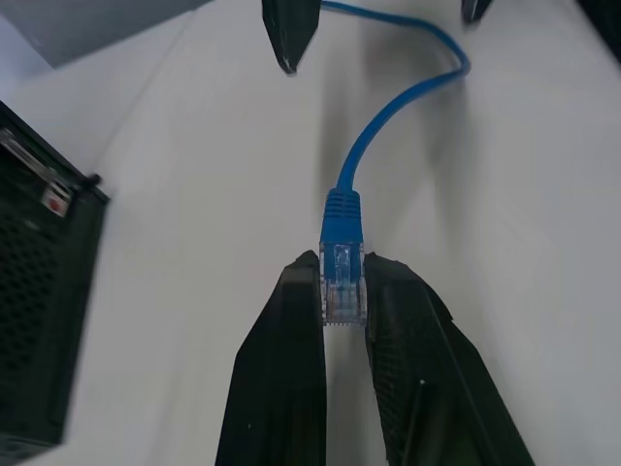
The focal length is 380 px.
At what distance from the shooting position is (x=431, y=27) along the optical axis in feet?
0.798

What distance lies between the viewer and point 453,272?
0.151 m

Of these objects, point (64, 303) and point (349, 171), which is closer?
point (349, 171)

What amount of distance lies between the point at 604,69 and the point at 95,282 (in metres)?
0.303

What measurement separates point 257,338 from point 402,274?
1.28 inches

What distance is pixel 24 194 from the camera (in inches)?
8.61

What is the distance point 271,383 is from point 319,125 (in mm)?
198

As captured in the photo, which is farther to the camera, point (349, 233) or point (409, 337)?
point (349, 233)

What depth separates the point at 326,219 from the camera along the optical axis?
0.099 meters

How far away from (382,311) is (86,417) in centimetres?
17.9

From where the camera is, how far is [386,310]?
72 millimetres

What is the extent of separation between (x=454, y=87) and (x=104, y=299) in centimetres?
23.5

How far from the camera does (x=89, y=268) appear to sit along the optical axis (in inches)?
9.31

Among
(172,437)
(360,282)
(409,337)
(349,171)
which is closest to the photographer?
(409,337)

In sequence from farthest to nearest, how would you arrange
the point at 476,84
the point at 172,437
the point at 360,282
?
the point at 476,84 → the point at 172,437 → the point at 360,282

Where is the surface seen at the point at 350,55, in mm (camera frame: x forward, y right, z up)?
(264, 28, 124)

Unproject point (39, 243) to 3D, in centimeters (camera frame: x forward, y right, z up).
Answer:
(21.2, -15.1, -0.5)

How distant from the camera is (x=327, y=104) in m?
0.245

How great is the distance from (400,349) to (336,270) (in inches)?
1.18

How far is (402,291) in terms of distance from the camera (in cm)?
7.5

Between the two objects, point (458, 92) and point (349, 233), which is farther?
point (458, 92)

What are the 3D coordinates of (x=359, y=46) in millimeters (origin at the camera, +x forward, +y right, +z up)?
(266, 35, 132)

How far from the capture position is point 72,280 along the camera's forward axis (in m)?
0.221
